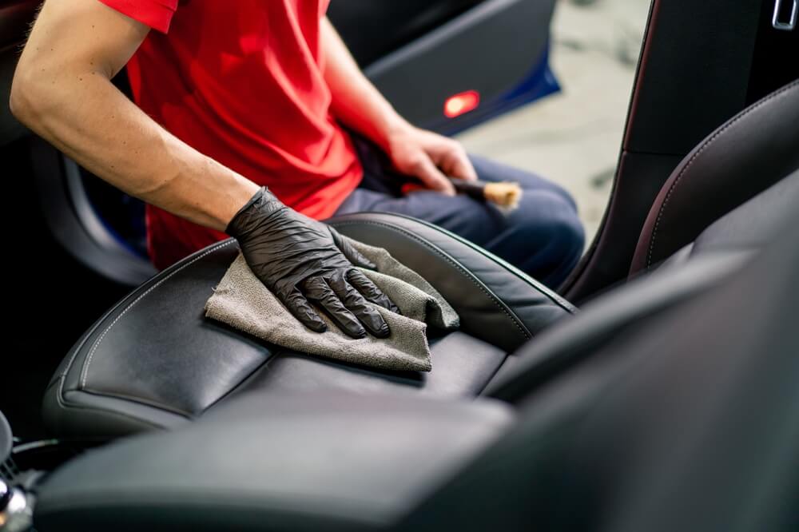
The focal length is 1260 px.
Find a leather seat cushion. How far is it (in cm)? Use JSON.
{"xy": [228, 362], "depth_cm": 117.0}
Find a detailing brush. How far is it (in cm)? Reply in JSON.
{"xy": [480, 192], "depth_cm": 151.8}
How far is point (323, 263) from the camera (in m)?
1.256
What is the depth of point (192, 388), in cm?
113.6
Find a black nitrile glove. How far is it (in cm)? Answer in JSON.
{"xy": [308, 267], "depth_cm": 124.9}
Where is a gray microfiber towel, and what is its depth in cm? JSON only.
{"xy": [335, 344], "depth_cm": 117.9}
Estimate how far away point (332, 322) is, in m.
1.218
